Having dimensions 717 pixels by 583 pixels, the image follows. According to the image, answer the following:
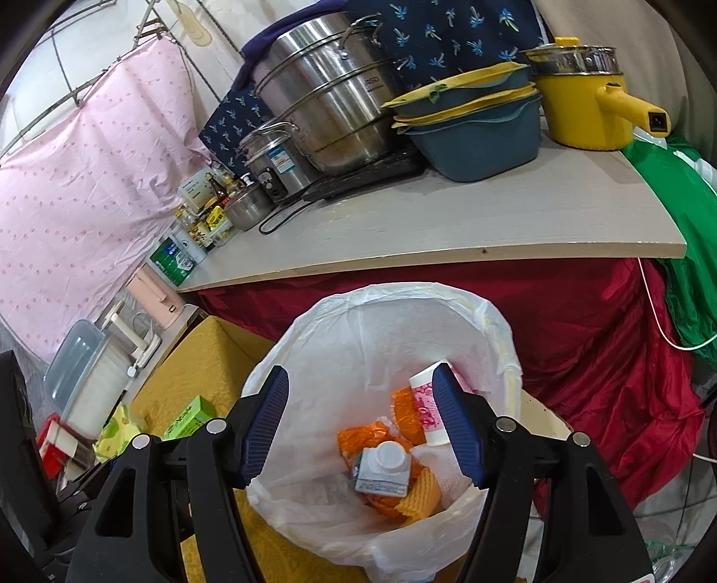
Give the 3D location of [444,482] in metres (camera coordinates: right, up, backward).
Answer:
(0.079, -0.170, -0.213)

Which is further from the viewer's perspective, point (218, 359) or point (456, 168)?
point (218, 359)

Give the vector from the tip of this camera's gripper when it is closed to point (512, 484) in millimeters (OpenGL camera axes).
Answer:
(36, -8, 80)

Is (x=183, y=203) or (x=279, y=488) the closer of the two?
(x=279, y=488)

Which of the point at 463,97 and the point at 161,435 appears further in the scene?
the point at 161,435

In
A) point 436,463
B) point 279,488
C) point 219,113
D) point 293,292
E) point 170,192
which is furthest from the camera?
point 170,192

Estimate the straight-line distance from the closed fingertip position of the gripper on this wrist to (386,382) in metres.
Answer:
0.239

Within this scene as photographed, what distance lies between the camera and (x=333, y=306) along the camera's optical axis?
0.297m

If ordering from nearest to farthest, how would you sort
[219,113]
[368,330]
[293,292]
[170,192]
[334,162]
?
1. [368,330]
2. [334,162]
3. [293,292]
4. [219,113]
5. [170,192]

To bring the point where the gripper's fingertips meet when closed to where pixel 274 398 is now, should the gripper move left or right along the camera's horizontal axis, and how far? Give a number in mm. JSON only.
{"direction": "left", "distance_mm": 34}

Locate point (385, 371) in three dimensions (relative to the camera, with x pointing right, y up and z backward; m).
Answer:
(0.032, -0.090, -0.349)

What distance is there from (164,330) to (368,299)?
3.140 ft

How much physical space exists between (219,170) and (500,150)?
1351mm

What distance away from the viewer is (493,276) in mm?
269

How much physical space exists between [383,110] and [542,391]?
2.288 feet

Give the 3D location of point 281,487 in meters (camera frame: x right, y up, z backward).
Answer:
(-0.070, -0.163, -0.197)

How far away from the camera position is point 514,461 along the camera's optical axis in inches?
2.23

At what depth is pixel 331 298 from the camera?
297 mm

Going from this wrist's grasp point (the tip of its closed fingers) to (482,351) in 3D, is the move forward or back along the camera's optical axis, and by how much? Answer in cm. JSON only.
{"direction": "forward", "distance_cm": 8.6}

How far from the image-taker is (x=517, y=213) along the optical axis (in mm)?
244

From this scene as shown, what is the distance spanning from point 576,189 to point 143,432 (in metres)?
0.742

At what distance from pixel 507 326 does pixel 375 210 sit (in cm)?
30.4

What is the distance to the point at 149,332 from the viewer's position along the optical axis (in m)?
0.793

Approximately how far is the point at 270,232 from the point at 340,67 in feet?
1.400

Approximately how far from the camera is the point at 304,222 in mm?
563

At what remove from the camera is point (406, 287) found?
10.40 inches

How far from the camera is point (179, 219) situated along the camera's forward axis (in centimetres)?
107.1
